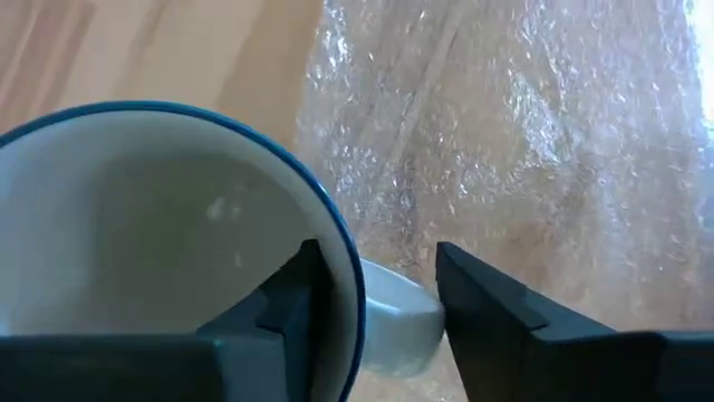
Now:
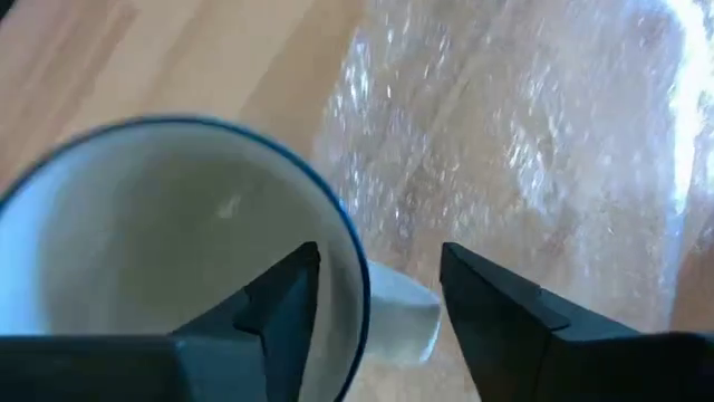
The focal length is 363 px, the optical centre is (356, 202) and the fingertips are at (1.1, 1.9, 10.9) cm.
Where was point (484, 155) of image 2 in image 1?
[484, 110]
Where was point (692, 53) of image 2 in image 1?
out of view
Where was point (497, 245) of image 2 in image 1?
[510, 204]
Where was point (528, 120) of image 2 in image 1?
[526, 65]
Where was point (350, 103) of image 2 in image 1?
[331, 72]
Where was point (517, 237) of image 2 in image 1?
[531, 193]
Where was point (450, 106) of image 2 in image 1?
[439, 61]
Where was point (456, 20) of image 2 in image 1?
out of view
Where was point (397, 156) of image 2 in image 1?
[388, 122]
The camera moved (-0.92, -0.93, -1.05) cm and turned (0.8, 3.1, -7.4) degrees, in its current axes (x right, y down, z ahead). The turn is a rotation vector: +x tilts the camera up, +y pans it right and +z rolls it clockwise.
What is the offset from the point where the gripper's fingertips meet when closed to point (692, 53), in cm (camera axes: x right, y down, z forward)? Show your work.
Match in image 1: out of view, so can't triangulate
Estimated depth ≈ 19.0 cm
Right of the camera ≈ 17.8 cm
Down from the camera ≈ -7.9 cm
Offset = (right, down, depth) - fingertips = (17.8, -7.9, 19.0) - (1.1, 1.9, 10.9) = (16.7, -9.8, 8.1) cm
If I closed now, would that point be between the fingertips? no
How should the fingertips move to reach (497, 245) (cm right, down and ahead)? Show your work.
Match in image 1: (510, 204)
Lens distortion: small
With the camera's turn undone = (510, 204) rotated by (-0.8, -3.1, 7.4) degrees = (486, 227)
Disparity in y = 227 - 245 = -18 px
Pixels from centre = 227 - 202 = 25 px
Depth = (focal length × move down - pixels from centre × move ahead) / disparity = (363 × (-0.93) - 25 × (-1.05)) / (-18) = (-337.59 - (-26.25)) / (-18) = -311.34 / (-18) = 17.3 cm
Right of the camera = (x - centre x) × depth / focal length = (497 - 356) × 17.3 / 363 = 6.7 cm
Down from the camera = (y - centre y) × depth / focal length = (245 - 202) × 17.3 / 363 = 2.0 cm
Offset = (right, down, depth) - fingertips = (6.7, 2.0, 17.3) - (1.1, 1.9, 10.9) = (5.6, 0.1, 6.4) cm
If I closed now, would that point be between the fingertips? no
